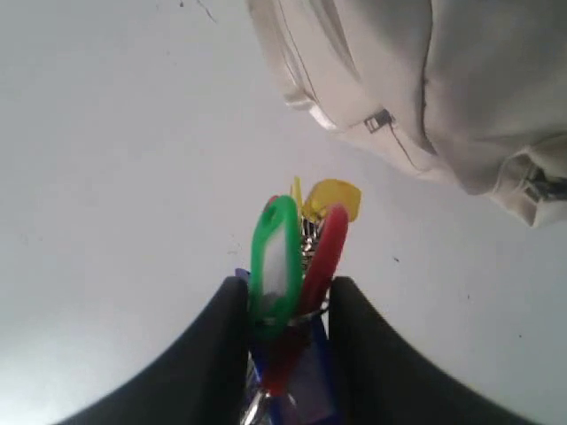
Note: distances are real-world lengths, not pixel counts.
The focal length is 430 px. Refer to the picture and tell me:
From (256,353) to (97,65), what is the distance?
0.421m

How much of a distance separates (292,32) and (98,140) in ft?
0.812

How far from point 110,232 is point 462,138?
1.261ft

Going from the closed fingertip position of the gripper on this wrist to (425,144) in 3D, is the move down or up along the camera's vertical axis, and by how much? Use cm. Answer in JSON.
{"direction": "up", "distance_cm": 5.3}

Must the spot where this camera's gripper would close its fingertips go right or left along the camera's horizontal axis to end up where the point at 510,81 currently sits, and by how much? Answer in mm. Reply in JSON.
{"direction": "right", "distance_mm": 79}

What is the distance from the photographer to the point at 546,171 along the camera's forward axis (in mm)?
175

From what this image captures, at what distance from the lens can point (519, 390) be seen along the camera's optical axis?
0.322m

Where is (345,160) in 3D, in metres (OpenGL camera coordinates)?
(0.053, 0.026, -0.359)

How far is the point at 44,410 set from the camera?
51.3 centimetres

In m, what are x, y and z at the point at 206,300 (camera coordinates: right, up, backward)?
(-0.072, -0.104, -0.420)

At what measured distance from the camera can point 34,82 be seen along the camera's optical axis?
1.580 ft

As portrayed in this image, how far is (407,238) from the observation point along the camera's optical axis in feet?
1.131

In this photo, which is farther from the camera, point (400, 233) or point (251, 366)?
point (400, 233)

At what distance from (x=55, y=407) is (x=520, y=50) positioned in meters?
0.576

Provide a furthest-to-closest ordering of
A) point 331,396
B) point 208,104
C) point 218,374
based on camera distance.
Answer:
point 208,104 > point 331,396 > point 218,374

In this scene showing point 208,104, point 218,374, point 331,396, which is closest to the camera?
point 218,374

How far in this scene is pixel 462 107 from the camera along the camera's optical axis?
0.164 metres

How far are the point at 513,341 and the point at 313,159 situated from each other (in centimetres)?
20.3

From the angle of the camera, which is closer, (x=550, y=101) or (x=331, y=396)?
(x=331, y=396)

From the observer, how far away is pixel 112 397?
0.066m

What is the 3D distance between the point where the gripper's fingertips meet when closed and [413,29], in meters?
0.111

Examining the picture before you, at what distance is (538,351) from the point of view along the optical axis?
1.036 feet

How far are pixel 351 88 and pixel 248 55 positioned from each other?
0.439 feet

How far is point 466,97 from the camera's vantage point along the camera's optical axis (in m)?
0.162

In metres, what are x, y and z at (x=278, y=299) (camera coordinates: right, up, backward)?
(-0.001, -0.026, -0.108)

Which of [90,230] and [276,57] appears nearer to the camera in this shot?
[276,57]

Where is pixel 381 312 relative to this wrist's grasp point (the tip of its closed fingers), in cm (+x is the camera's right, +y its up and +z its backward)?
(7.9, -6.5, -23.7)
